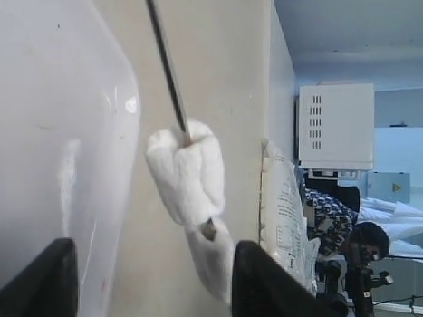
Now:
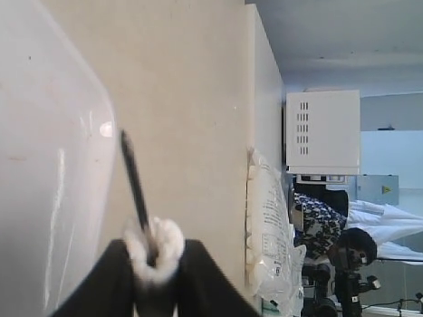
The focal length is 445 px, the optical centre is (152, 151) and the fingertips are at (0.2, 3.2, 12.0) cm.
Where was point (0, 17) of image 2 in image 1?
out of view
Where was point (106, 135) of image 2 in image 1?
[131, 111]
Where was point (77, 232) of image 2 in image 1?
[102, 212]
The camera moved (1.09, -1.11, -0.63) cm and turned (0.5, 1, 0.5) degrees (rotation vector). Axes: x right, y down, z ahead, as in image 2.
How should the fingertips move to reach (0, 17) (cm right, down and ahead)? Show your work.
Match in image 1: out of view, so can't triangulate
Depth by eye ≈ 19.6 cm
Right of the camera = (x - centre x) · depth / focal length = (0 - 152) · 19.6 / 445 = -6.7 cm
Down from the camera = (y - centre y) · depth / focal length = (17 - 151) · 19.6 / 445 = -5.9 cm
Offset = (right, down, depth) - fingertips = (-6.7, -5.9, 19.6) - (0.2, 3.2, 12.0) = (-6.9, -9.1, 7.6) cm
Between the fingers? no
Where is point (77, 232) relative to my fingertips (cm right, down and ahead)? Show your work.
Match in image 1: (102, 212)
Lens distortion: small
With the camera's turn undone = (102, 212) rotated by (-0.5, -1, -0.5) degrees = (95, 217)
Parallax in x = 95 - 77 = 18 px
Pixels from centre = 95 - 152 = -57 px
Depth = (focal length · move right - pixels from centre · move ahead) / parallax = (445 · 1.09 - (-57) · (-0.63)) / 18 = (485.05 - 35.91) / 18 = 449.14 / 18 = 25.0 cm
Right of the camera = (x - centre x) · depth / focal length = (77 - 152) · 25.0 / 445 = -4.2 cm
Down from the camera = (y - centre y) · depth / focal length = (232 - 151) · 25.0 / 445 = 4.6 cm
Offset = (right, down, depth) - fingertips = (-4.2, 4.6, 25.0) - (0.2, 3.2, 12.0) = (-4.4, 1.4, 13.0) cm
Between the fingers? no
